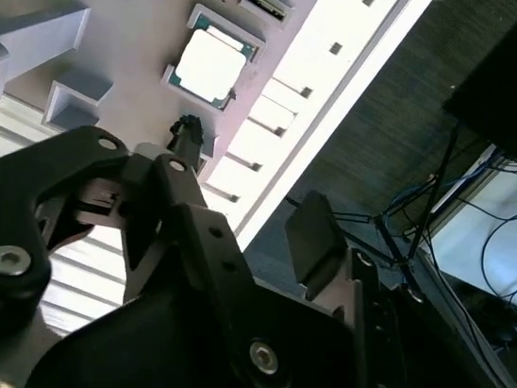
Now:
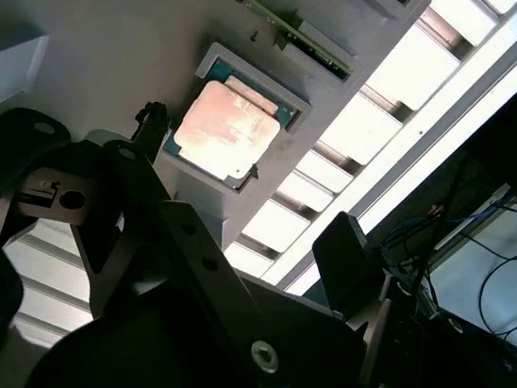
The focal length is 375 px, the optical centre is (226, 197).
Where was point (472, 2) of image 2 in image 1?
out of view
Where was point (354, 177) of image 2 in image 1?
[306, 99]
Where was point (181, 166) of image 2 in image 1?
[182, 93]
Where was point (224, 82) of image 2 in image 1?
[205, 30]
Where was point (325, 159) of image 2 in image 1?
[283, 86]
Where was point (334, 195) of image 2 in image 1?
[294, 115]
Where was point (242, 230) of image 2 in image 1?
[229, 147]
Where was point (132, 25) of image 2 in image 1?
out of view
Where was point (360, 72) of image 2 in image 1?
[298, 18]
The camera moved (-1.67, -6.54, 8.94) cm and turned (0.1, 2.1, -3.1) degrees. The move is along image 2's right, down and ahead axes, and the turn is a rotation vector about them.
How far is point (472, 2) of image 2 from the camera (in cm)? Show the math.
Same point in image 1: out of view, so can't triangulate
Depth ≈ 17.3 cm
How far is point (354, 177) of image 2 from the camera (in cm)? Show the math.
Same point in image 1: (306, 99)
Lens distortion: small
With the camera's turn undone = (306, 99) rotated by (-0.1, -2.1, 3.1) degrees = (297, 104)
Disparity in y = 104 − 177 = -73 px
Pixels from centre = 104 − 197 = -93 px
Depth = (focal length × move down − pixels from centre × move ahead) ÷ disparity = (375 × (-6.54) − (-93) × 8.94) ÷ (-73) = (-2452.5 − (-831.42)) ÷ (-73) = -1621.08 ÷ (-73) = 22.2 cm
